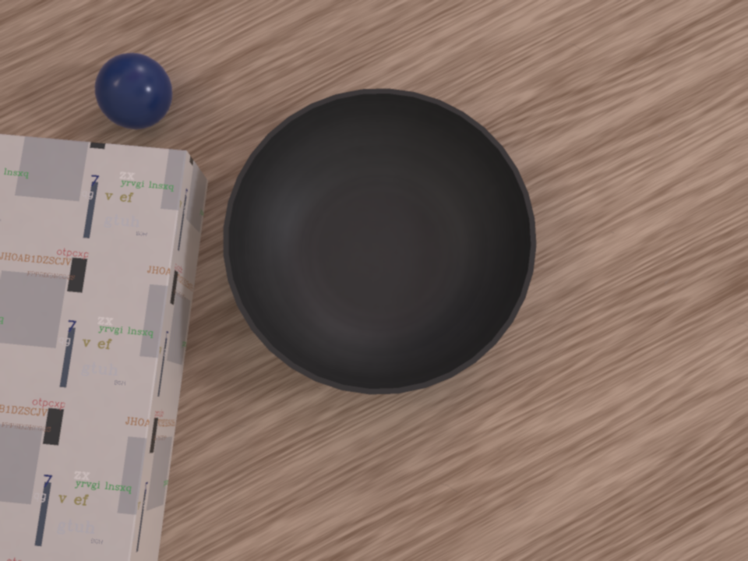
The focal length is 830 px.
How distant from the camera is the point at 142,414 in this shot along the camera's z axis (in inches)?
16.63

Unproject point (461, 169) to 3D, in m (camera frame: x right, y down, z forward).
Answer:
(0.051, -0.064, 0.483)

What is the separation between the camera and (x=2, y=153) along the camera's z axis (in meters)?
0.446

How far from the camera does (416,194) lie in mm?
496

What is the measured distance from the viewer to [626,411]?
0.478 m

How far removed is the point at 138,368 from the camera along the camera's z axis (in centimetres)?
42.6

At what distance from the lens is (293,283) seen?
482 mm

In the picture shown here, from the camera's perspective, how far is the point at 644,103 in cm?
50.9

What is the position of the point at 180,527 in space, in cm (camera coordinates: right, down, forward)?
(-10.9, 13.9, 46.9)

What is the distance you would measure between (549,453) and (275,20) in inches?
12.21

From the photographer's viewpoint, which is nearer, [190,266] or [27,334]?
[27,334]

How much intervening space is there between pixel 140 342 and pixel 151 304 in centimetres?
2.0

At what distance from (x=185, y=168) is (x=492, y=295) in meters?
0.182

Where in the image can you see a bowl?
(379, 241)

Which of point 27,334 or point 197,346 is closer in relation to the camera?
point 27,334

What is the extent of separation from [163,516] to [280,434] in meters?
0.080

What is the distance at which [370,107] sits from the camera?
18.63 inches

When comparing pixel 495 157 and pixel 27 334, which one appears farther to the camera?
pixel 495 157
